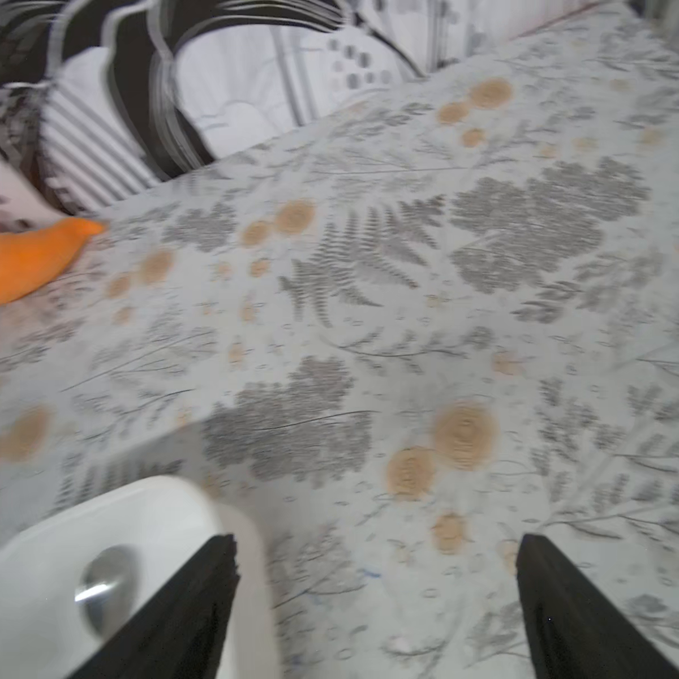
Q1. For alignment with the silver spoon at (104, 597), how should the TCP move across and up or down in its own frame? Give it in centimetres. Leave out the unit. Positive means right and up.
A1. (-17.0, -15.1)

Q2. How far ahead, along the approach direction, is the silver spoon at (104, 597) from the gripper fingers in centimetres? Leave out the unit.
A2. 8.0

